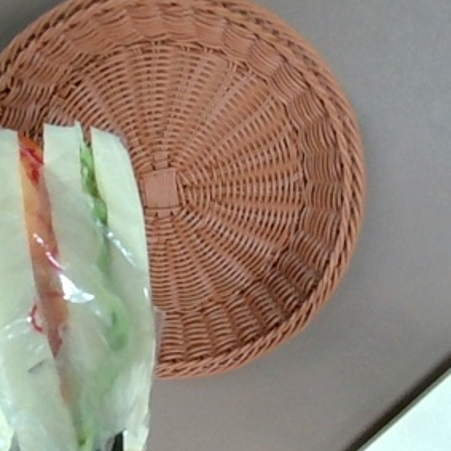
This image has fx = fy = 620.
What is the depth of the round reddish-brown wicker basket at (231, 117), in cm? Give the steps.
True span ≈ 28.4 cm
Edge pixels: (16, 37), (333, 287)
Span in pixels = √((333 - 16)² + (287 - 37)²) = 404 px
Distance from the camera = focal length · true span / span in pixels = 620 · 28.4 / 404 = 43.6 cm
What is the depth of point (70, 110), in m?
0.473
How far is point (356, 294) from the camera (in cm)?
50.8
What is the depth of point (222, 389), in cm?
55.9
